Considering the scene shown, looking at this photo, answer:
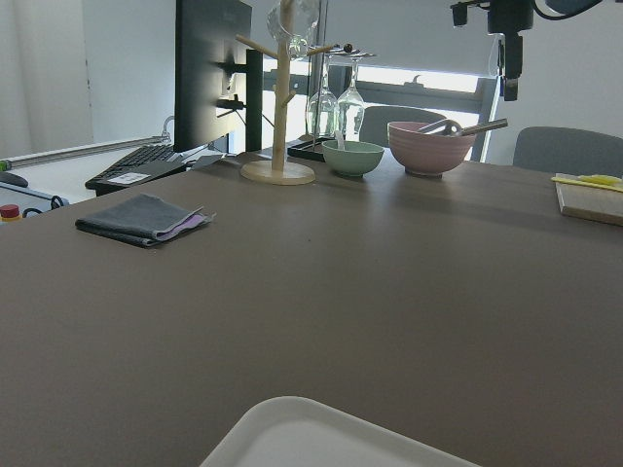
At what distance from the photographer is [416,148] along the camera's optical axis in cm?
96.5

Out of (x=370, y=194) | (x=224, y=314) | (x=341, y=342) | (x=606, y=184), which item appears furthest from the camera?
(x=606, y=184)

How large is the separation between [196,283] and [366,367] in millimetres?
201

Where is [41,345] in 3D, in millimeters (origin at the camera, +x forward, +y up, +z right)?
(352, -86, -211)

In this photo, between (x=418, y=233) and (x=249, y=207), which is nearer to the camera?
(x=418, y=233)

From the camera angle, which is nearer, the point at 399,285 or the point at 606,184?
the point at 399,285

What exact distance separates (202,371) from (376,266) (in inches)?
10.43

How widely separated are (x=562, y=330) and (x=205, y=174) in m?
0.657

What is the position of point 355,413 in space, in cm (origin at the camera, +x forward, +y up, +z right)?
(31.2, -12.3, 3.0)

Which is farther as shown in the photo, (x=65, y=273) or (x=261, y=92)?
(x=261, y=92)

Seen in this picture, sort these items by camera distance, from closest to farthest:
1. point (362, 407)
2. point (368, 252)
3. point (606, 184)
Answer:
point (362, 407)
point (368, 252)
point (606, 184)

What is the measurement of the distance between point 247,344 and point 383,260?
0.786 feet

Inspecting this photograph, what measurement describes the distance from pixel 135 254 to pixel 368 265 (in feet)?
0.889

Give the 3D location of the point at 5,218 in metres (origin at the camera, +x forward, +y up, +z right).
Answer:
(0.755, 0.030, -0.513)

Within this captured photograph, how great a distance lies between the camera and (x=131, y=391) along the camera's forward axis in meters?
0.314

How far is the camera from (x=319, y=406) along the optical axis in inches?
11.72

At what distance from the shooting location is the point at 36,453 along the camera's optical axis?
0.261m

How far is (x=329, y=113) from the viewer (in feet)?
3.968

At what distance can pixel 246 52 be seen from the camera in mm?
1078

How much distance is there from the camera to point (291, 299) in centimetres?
45.2

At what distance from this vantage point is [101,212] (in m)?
0.600

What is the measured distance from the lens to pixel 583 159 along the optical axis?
6.515 feet

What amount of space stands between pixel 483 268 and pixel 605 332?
152 mm
